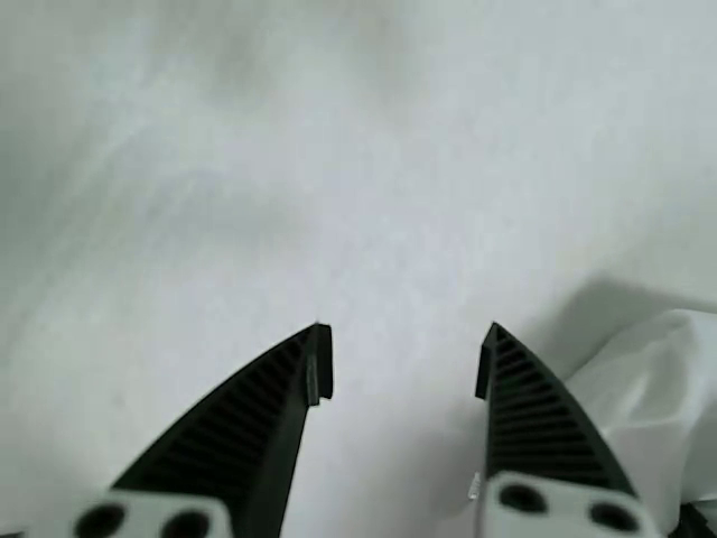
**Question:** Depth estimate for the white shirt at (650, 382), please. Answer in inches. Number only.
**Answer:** 8.0

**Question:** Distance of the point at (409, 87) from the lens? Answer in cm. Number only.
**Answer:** 16.2

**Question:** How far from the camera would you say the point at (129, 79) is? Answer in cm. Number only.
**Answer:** 15.9

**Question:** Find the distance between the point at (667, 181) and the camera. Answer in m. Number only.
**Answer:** 0.177

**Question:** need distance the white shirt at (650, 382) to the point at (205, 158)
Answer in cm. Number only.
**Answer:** 19.0

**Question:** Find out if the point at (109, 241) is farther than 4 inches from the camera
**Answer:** yes

